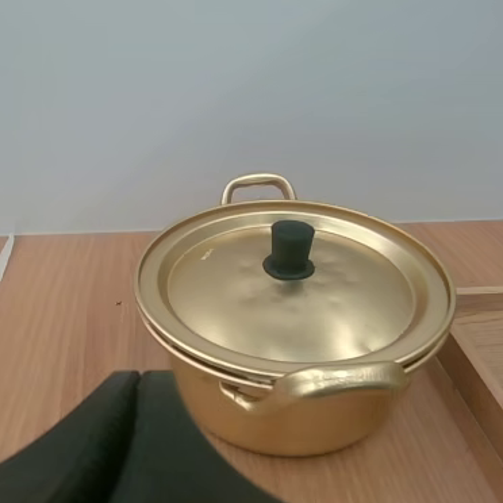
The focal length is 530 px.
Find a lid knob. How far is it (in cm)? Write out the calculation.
Position in the image: (285, 264)
Endpoints: (289, 221), (289, 279)
Apparent size = 279 - 221 = 58 px
True size: about 3.1 cm
Depth = focal length * true size / apparent size = 530 * 3.1 / 58 = 28.3 cm
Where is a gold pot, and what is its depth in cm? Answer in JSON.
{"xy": [295, 311], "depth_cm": 25.7}
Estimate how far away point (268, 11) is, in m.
0.402
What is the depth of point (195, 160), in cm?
46.4
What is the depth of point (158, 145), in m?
0.454
